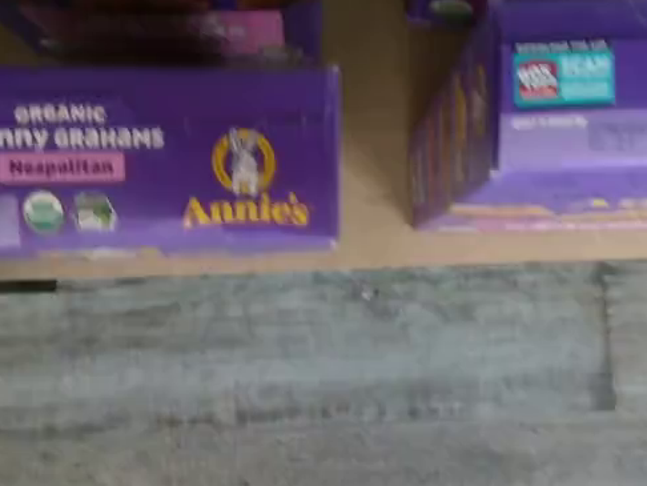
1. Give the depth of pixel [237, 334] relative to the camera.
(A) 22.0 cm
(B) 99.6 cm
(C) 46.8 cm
(C)
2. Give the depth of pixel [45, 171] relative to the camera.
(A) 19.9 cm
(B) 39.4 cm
(A)
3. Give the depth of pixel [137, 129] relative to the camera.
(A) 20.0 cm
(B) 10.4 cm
(A)
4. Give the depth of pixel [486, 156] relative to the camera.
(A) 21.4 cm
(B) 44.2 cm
(A)
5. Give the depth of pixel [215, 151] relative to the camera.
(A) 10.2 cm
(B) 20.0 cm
(B)
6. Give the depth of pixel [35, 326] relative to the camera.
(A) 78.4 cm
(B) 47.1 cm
(B)
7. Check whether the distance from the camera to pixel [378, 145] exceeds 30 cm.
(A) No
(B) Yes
(B)
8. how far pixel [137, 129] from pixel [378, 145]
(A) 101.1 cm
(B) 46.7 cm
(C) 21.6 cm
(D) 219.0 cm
(C)
